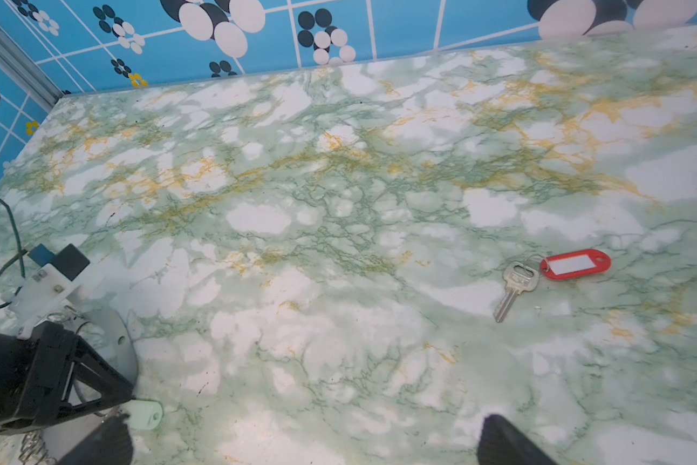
if the hand moves 84 mm straight ahead, does it still fall short of the red tag at column 581, row 262
[A] No
[B] Yes

B

What lateral offset do the fingertips have to make up to be aligned with the red tag at column 581, row 262?
[A] 225 mm right
[B] 225 mm left

A

Is the gripper currently to the right of the silver key at column 520, row 276, so that it must move left?
[A] No
[B] Yes

A

